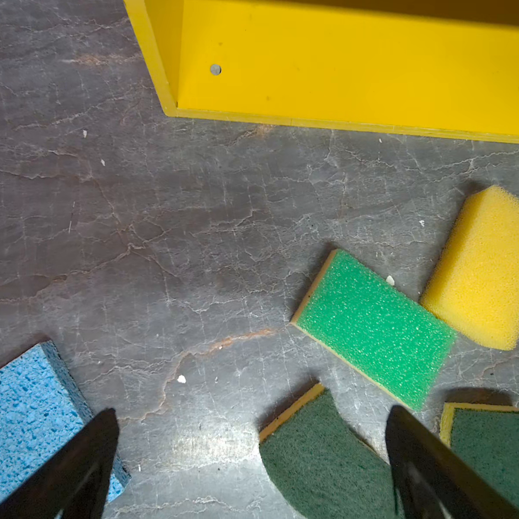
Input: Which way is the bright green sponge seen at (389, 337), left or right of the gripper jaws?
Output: Right, no doubt.
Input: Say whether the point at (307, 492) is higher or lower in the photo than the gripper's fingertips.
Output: The point at (307, 492) is lower in the photo.
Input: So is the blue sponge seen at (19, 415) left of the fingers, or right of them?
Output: Left, I think.
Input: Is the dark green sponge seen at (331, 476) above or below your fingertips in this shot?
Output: The dark green sponge seen at (331, 476) appears below the fingertips in the shot.
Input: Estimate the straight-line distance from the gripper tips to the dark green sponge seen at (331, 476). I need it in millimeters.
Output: Roughly 162 millimeters.
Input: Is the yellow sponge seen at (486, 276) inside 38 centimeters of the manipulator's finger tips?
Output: Yep.
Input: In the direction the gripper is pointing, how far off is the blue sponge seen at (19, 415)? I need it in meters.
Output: 0.077 meters ahead.
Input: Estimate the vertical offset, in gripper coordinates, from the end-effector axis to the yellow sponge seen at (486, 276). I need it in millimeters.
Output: The TCP, moving up or down in gripper coordinates to center on the yellow sponge seen at (486, 276), needs to go 31 millimeters down.
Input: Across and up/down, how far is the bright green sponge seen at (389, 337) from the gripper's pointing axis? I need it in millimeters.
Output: In the end effector's frame, pointing the fingers straight at the bright green sponge seen at (389, 337) calls for a shift of 107 millimeters right and 67 millimeters down.
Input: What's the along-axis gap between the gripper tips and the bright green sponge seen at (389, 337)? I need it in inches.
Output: The bright green sponge seen at (389, 337) is 4.5 inches ahead.
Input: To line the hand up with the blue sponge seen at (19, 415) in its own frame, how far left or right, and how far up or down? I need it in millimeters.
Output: The sideways and vertical offset from the gripper's axis to the blue sponge seen at (19, 415) is 167 millimeters left and 101 millimeters down.
